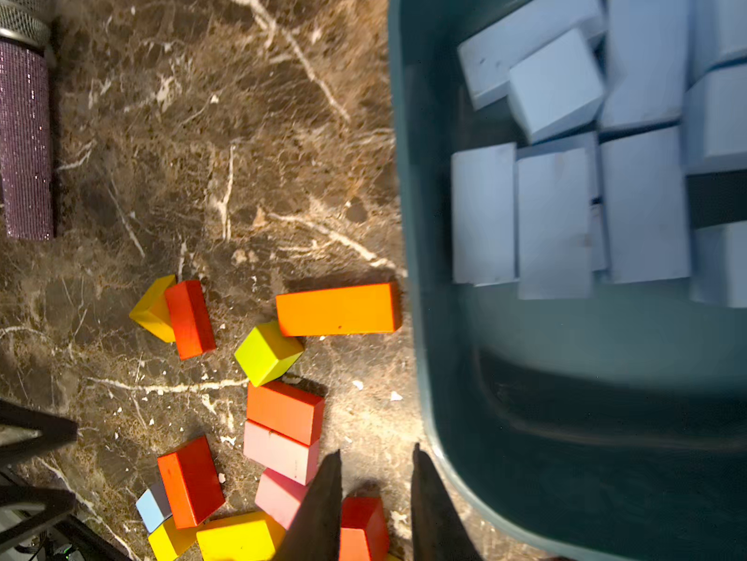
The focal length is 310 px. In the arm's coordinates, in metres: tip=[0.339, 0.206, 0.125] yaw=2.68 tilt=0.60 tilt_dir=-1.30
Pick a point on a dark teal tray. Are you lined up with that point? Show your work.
Dark teal tray: pixel (623, 415)
Going straight down, the gripper lands at: (415, 411)
Gap right in the picture: about 0.090 m
Gap up in the picture: about -0.010 m
Picture right, in the arm's axes = (cos(yaw), sin(yaw)) = (cos(2.68), sin(2.68)) = (-0.895, 0.445)
Picture up, in the arm's axes = (-sin(yaw), cos(yaw)) = (-0.445, -0.895)
Move = gap right * picture right + gap up * picture up = 0.090 * (-0.895, 0.445) + (-0.010) * (-0.445, -0.895) = (-0.076, 0.049) m
Target = tip + move = (0.339, 0.206) + (-0.076, 0.049) = (0.263, 0.255) m
Length of the move = sqrt((-0.076)^2 + 0.049^2) = 0.090 m
Lined up (within 0.02 m)? 0.090 >= 0.02, so no
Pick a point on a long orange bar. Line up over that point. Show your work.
Long orange bar: pixel (352, 310)
Going straight down, the gripper lands at: (415, 411)
Gap right in the picture: about -0.058 m
Gap up in the picture: about 0.034 m
Picture right, in the arm's axes = (cos(yaw), sin(yaw)) = (cos(2.68), sin(2.68)) = (-0.895, 0.445)
Picture up, in the arm's axes = (-sin(yaw), cos(yaw)) = (-0.445, -0.895)
Move = gap right * picture right + gap up * picture up = -0.058 * (-0.895, 0.445) + 0.034 * (-0.445, -0.895) = (0.037, -0.056) m
Target = tip + move = (0.339, 0.206) + (0.037, -0.056) = (0.376, 0.150) m
Length of the move = sqrt(0.037^2 + (-0.056)^2) = 0.067 m
Lined up before moving (within 0.02 m)? 0.067 >= 0.02, so no
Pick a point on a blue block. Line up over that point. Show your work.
Blue block: pixel (744, 129)
Going straight down, the gripper lands at: (415, 411)
Gap right in the picture: about 0.114 m
Gap up in the picture: about 0.106 m
Picture right, in the arm's axes = (cos(yaw), sin(yaw)) = (cos(2.68), sin(2.68)) = (-0.895, 0.445)
Picture up, in the arm's axes = (-sin(yaw), cos(yaw)) = (-0.445, -0.895)
Move = gap right * picture right + gap up * picture up = 0.114 * (-0.895, 0.445) + 0.106 * (-0.445, -0.895) = (-0.149, -0.044) m
Target = tip + move = (0.339, 0.206) + (-0.149, -0.044) = (0.190, 0.162) m
Length of the move = sqrt((-0.149)^2 + (-0.044)^2) = 0.155 m
Lined up before moving (within 0.02 m)? 0.155 >= 0.02, so no
